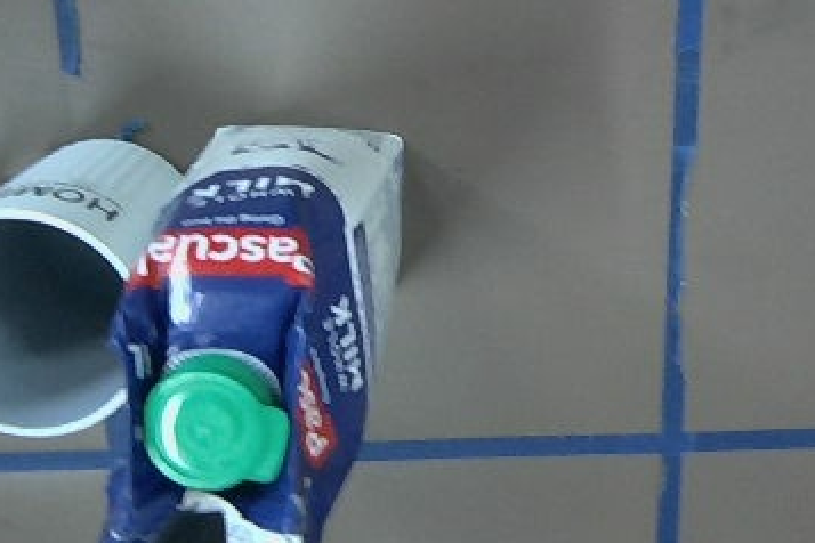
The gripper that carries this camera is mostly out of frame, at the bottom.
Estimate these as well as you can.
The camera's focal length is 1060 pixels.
Q1. What is the fingertip distance to the milk at 245,354 in inches? No need to be exact.
A1. About 5 in.

